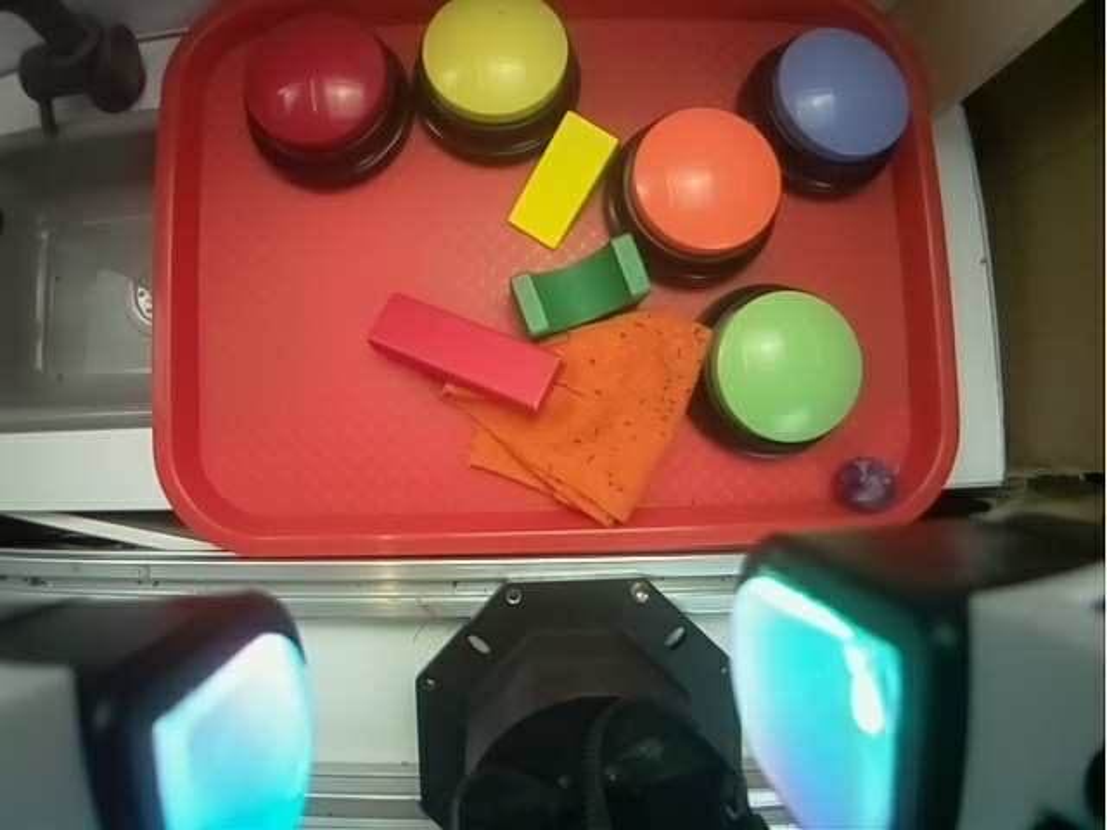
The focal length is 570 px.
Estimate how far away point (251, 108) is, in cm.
26.3
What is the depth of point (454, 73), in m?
0.26
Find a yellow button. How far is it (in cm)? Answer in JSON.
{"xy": [497, 59], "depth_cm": 25.6}
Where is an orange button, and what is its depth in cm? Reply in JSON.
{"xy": [701, 182], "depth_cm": 25.6}
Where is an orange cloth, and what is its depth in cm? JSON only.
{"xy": [597, 424], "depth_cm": 27.0}
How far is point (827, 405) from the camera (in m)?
0.26
